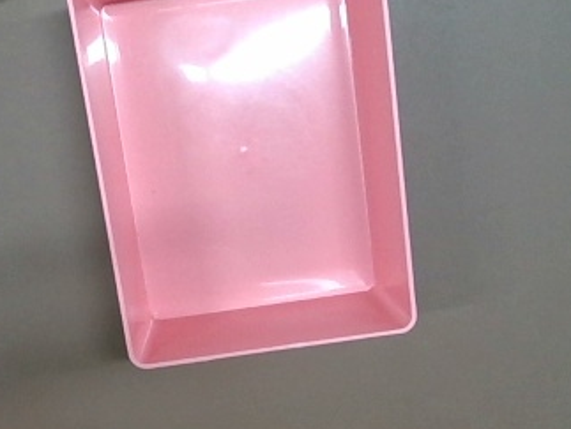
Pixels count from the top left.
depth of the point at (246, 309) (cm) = 65.6
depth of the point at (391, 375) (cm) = 69.0
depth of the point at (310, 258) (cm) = 66.1
